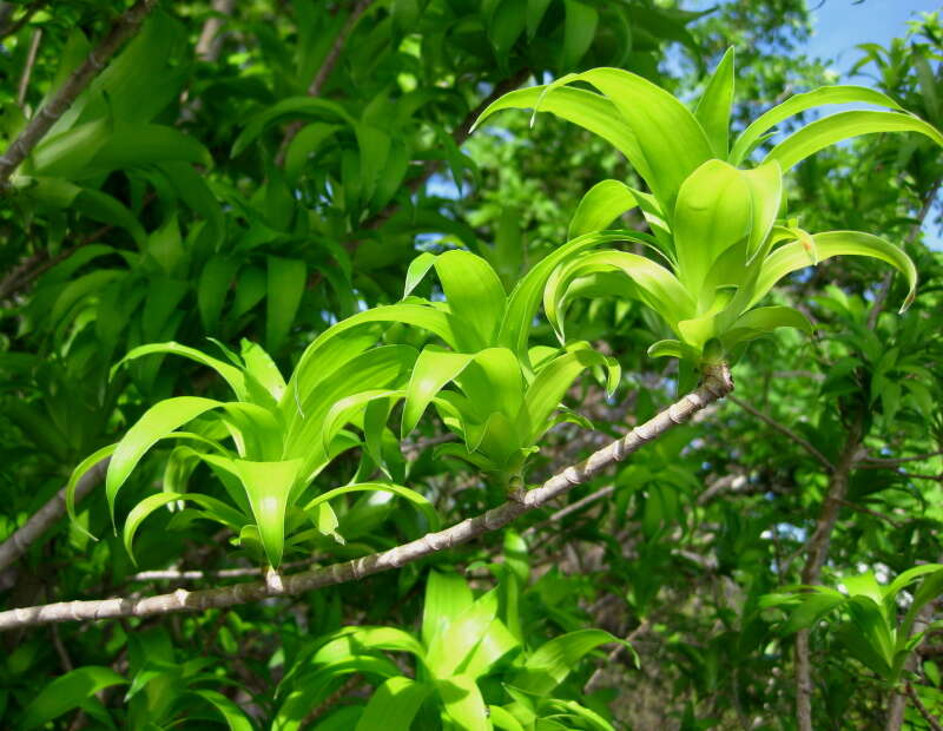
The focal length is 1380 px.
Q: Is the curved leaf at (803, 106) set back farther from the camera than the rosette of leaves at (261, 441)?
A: Nope
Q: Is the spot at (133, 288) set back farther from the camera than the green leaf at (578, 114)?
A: Yep
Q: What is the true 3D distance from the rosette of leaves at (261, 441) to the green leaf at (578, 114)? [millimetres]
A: ~352 mm
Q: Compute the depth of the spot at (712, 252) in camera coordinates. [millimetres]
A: About 870 mm from the camera.
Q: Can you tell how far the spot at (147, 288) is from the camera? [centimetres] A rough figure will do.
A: The camera is 140 cm from the spot at (147, 288).
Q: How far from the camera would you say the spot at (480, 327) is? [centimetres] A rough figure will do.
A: Around 95 cm.
